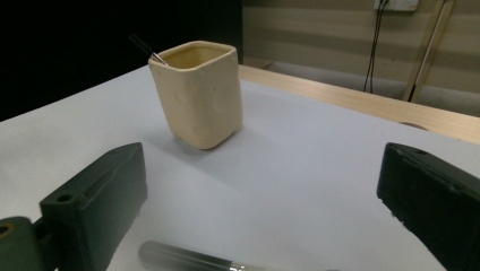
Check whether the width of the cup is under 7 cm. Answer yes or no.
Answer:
no
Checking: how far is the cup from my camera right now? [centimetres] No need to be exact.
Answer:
~25 cm
